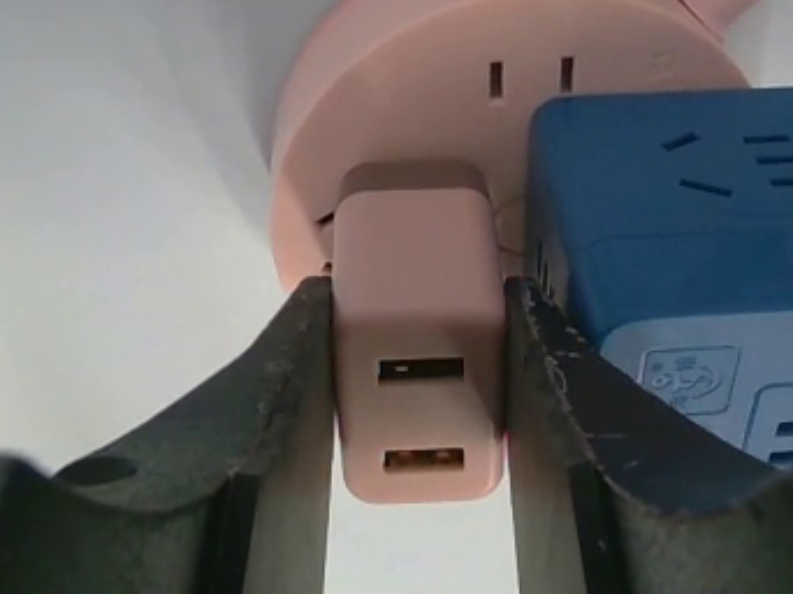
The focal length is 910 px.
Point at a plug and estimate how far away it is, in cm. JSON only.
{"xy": [418, 286], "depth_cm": 13.4}
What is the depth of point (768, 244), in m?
0.129
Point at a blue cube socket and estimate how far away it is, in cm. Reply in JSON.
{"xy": [747, 251], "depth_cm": 12.8}
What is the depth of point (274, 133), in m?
0.192
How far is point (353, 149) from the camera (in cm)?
16.6
